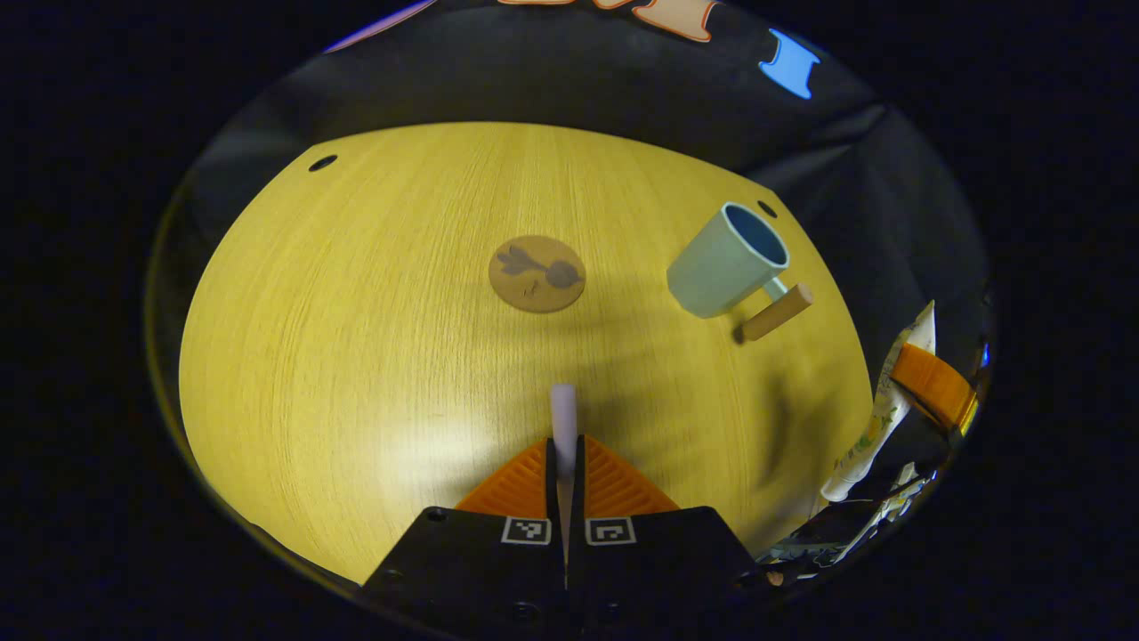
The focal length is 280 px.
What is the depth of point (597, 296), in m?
0.223
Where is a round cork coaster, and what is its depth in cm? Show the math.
Pixel: (536, 265)
Edges: (489, 274), (585, 274)
Apparent span = 585 - 489 = 96 px
Actual span: about 7.5 cm
Depth = focal length * actual span / apparent span = 280 * 7.5 / 96 = 21.9 cm
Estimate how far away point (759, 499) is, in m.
0.171
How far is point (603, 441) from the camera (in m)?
0.174
